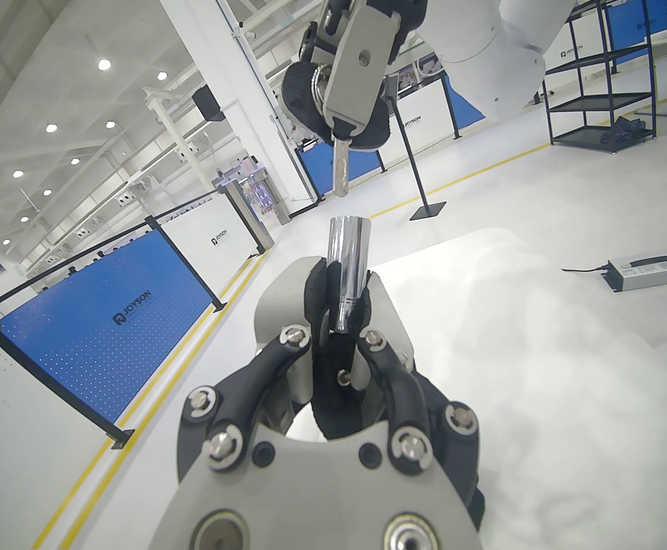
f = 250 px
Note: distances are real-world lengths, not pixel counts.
The straight-line distance between point (x=455, y=475) and point (x=217, y=265) is 335 centimeters.
Point (x=199, y=362) and point (x=266, y=54) are 621 centimeters apart.
Point (x=270, y=174) has a depth from the camera of 489 centimeters.
